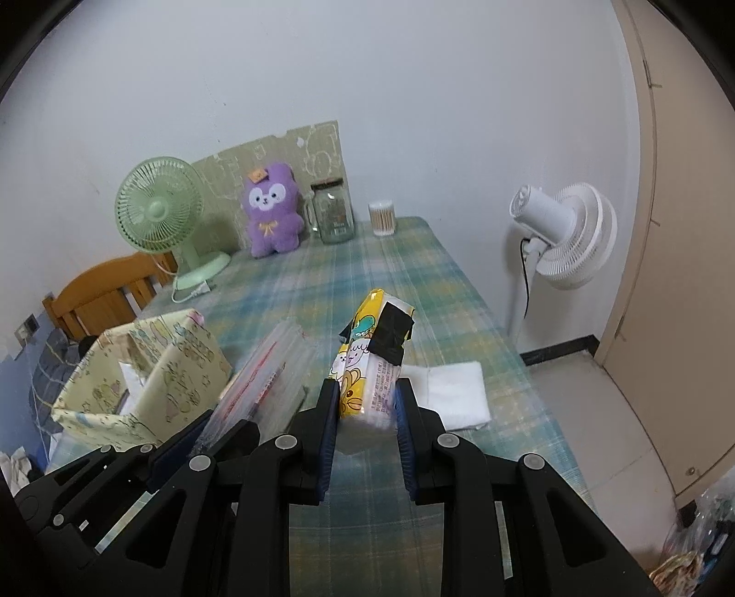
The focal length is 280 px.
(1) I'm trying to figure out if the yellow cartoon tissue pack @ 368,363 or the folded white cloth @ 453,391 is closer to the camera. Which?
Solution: the yellow cartoon tissue pack
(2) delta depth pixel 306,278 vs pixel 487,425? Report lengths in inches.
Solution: about 11.2 inches
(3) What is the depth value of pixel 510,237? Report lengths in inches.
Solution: about 29.5 inches
